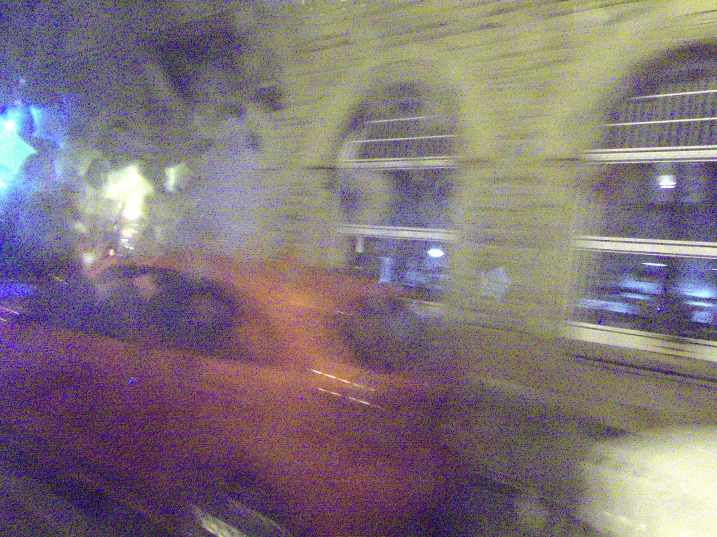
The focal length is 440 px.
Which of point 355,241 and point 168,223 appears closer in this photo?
point 355,241

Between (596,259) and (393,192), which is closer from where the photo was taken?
(596,259)

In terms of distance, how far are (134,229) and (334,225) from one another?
15.3ft

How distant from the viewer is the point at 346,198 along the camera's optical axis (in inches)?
264

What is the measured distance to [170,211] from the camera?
27.4 ft

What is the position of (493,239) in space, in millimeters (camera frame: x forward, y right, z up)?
(5080, 1558, 327)

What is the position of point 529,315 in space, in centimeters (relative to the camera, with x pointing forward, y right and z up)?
(486, 190, -51)

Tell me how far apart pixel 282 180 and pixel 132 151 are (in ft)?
10.1

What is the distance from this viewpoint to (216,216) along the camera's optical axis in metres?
8.11

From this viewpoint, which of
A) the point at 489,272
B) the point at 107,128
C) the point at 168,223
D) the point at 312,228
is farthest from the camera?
the point at 107,128

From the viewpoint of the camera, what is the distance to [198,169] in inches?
330

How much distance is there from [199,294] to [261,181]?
5164mm

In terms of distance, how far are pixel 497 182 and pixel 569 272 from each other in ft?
4.16

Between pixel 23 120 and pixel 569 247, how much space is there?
1372cm

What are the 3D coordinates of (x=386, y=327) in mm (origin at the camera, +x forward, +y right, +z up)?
(2371, 151, -306)

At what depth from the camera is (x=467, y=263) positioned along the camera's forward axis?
5.28 metres

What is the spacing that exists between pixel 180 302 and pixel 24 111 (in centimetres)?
1300

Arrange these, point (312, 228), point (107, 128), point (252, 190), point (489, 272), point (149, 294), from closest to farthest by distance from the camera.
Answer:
point (149, 294) → point (489, 272) → point (312, 228) → point (252, 190) → point (107, 128)

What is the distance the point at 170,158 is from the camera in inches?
331

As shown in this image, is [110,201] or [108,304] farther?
[110,201]

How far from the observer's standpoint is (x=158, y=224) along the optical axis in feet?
27.8

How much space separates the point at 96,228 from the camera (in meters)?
10.1

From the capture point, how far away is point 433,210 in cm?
1719
